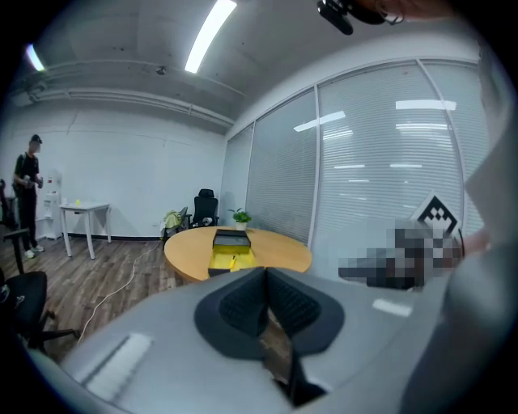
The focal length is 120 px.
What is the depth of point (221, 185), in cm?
275.2
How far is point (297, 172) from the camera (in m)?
1.153
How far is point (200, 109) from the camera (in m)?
1.897
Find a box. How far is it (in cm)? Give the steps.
Pixel: (232, 255)
Endpoints: (212, 253), (250, 244)
Size in pixels = sqrt((250 - 212)^2 + (253 - 244)^2) = 39 px
Real size ≈ 20.7 cm
Depth = focal length * real size / size in pixels = 120 * 20.7 / 39 = 63.7 cm
